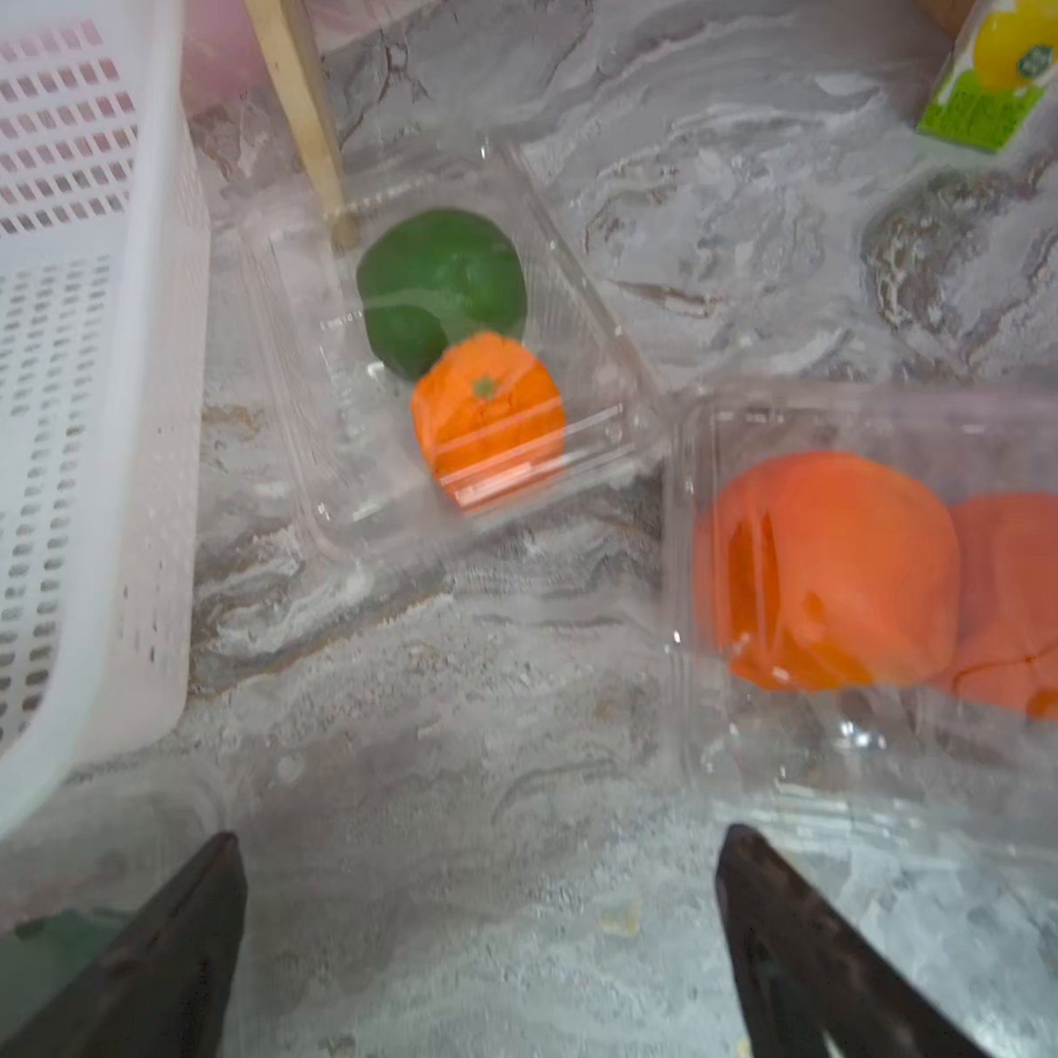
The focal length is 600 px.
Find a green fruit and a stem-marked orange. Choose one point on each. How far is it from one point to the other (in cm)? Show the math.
Green fruit: pixel (439, 274), depth: about 24.0 cm
Stem-marked orange: pixel (490, 417), depth: about 22.2 cm
Gap across the image: about 6.0 cm
Depth gap = 24.0 - 22.2 = 1.8 cm
Distance = sqrt(gap across the image^2 + depth gap^2) = sqrt(6.0^2 + 1.8^2) = 6.3 cm
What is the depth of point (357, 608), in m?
0.247
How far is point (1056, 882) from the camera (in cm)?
18.8
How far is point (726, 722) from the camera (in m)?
0.216
